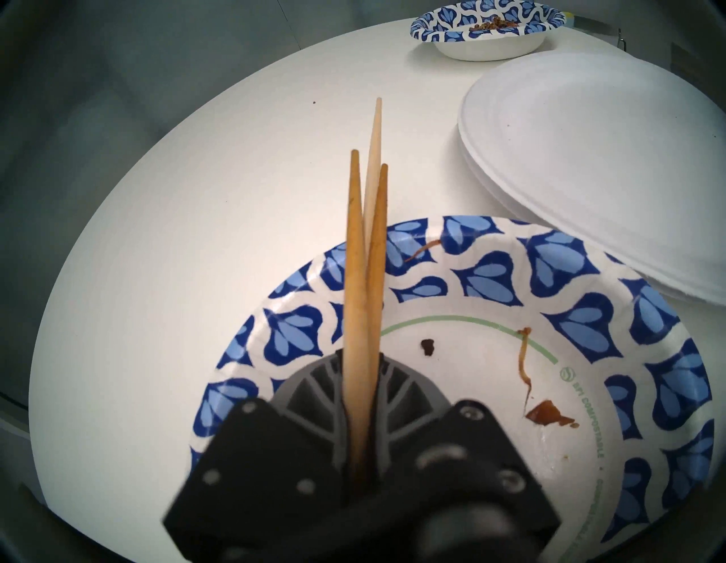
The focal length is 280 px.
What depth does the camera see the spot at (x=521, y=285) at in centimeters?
approximately 10 centimetres
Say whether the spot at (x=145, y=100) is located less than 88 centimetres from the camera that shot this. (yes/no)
yes
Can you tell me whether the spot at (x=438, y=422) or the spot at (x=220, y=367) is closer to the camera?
the spot at (x=438, y=422)
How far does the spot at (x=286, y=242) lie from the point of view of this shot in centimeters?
approximately 20 centimetres
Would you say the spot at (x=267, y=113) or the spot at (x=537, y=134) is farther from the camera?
the spot at (x=267, y=113)
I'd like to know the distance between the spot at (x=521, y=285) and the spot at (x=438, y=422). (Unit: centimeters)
approximately 6 centimetres
